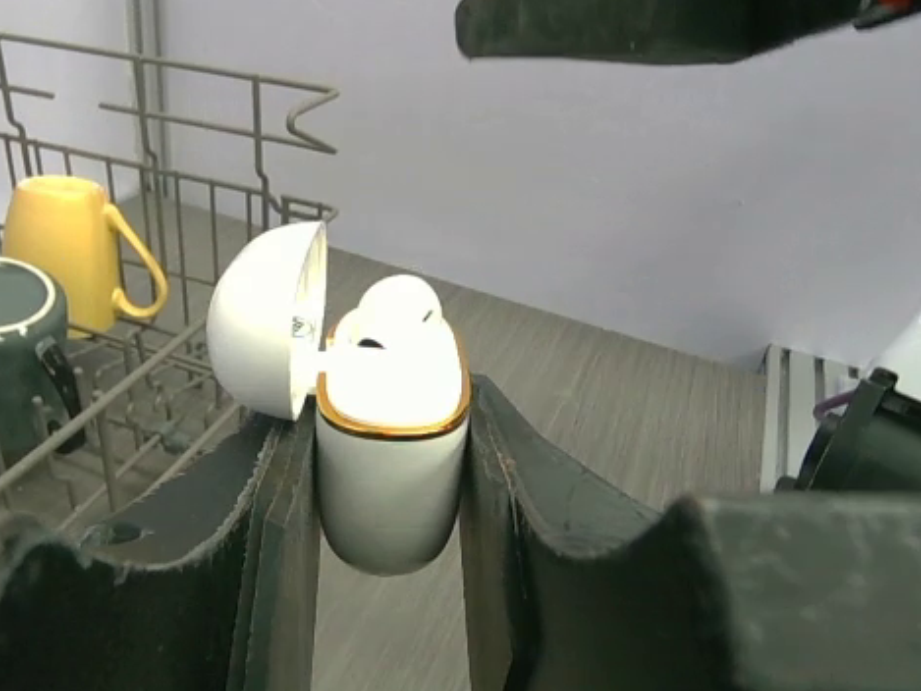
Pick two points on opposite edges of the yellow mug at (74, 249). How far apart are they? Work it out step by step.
Actual size ≈ 11.2 cm
Edges: (24, 179), (120, 313)
Size in the image = √((120 − 24)² + (313 − 179)²) = 165 px
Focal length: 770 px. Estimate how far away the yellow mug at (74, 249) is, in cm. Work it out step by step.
Depth = focal length × actual size / size in the image = 770 × 11.2 / 165 = 52.3 cm
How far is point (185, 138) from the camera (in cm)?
90.8
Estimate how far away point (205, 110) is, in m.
0.881
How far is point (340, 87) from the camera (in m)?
0.798
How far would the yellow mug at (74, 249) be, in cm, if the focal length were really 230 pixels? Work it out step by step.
Depth = focal length × actual size / size in the image = 230 × 11.2 / 165 = 15.6 cm
